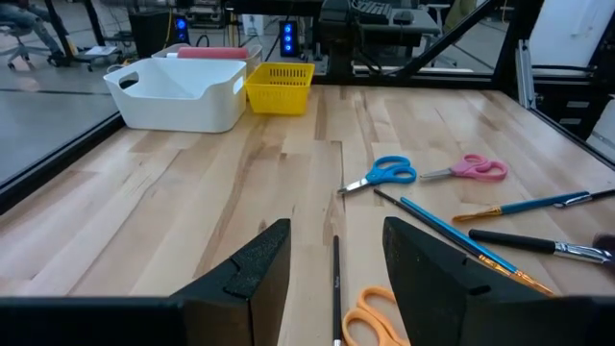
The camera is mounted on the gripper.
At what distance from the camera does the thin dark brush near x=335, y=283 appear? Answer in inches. 10 in
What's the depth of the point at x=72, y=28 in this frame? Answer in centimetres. 390 cm
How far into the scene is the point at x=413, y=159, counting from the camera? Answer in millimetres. 439 mm
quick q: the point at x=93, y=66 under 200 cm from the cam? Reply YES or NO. NO
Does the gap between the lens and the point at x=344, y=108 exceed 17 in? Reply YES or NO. YES
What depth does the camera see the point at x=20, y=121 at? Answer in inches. 101 in
